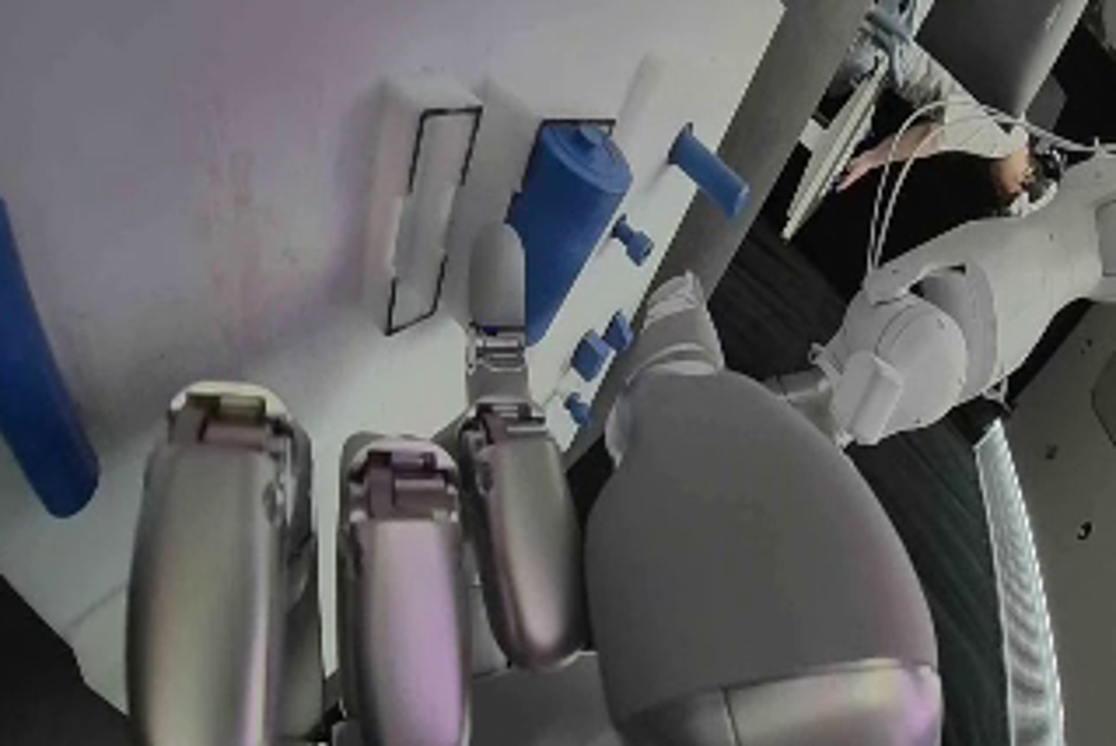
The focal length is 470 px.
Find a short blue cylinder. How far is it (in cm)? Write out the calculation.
Location: (575, 180)
Endpoints: (511, 203), (589, 248)
Apparent size = √((589 − 511)² + (248 − 203)²) = 90 px
True size ≈ 2.6 cm
Distance from the camera = focal length × true size / apparent size = 470 × 2.6 / 90 = 13.6 cm
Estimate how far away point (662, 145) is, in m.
0.222
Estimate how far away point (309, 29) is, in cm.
7.3
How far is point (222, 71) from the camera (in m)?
0.063
